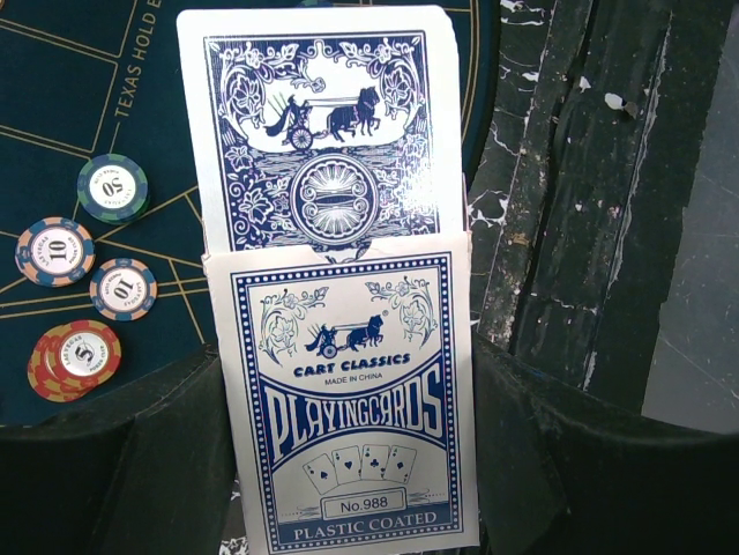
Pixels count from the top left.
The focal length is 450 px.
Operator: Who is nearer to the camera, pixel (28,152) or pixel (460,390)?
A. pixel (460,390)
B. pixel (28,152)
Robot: A
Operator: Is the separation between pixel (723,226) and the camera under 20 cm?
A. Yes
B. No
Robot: B
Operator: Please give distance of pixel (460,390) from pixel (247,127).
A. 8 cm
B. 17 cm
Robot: A
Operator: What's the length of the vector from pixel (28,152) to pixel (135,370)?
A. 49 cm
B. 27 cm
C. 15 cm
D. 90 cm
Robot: C
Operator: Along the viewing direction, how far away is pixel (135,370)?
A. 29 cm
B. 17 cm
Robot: A
